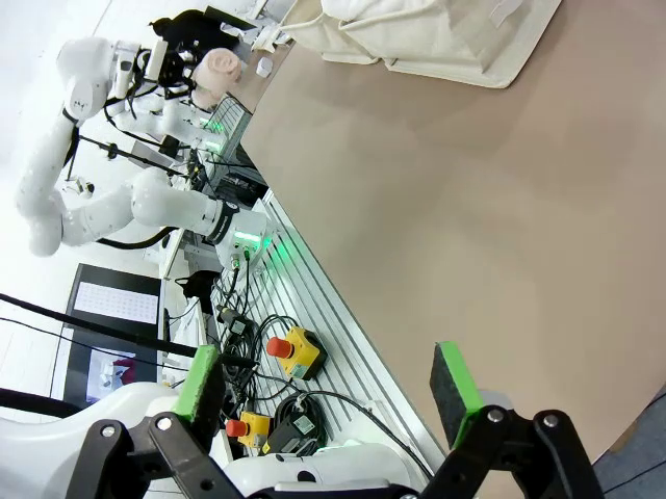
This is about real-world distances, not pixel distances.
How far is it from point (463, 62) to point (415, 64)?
0.430 ft

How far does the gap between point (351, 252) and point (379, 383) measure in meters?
0.231

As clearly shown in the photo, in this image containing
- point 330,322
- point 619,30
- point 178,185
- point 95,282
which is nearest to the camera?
point 619,30

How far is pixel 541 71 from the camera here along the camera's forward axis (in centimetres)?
33.5

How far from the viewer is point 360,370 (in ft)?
2.067

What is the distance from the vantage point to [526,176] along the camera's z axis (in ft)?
1.072

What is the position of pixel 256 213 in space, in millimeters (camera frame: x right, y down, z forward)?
(-227, -129, 1079)

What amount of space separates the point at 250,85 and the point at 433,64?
6.269 ft

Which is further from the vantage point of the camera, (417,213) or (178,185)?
(178,185)

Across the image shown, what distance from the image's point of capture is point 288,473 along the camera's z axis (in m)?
0.403

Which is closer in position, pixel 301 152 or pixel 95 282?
pixel 301 152

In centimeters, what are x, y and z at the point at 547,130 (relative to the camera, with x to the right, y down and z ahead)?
(21.0, -12.6, 31.7)

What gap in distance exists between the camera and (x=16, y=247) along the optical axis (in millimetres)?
2961

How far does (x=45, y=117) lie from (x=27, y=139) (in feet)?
1.291

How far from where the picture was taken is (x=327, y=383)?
0.685 meters

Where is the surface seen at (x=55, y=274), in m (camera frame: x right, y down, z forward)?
(-2.779, 0.171, 3.045)

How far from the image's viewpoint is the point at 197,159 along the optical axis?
2288 millimetres

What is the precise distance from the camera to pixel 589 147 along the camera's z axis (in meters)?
0.276

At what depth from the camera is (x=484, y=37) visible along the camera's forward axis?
335 mm

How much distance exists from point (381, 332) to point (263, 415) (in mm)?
515

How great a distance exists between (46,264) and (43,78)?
2.566 meters

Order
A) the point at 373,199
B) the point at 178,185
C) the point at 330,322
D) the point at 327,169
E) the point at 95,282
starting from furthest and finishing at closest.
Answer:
the point at 178,185 → the point at 95,282 → the point at 330,322 → the point at 327,169 → the point at 373,199

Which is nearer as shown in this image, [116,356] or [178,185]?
[116,356]
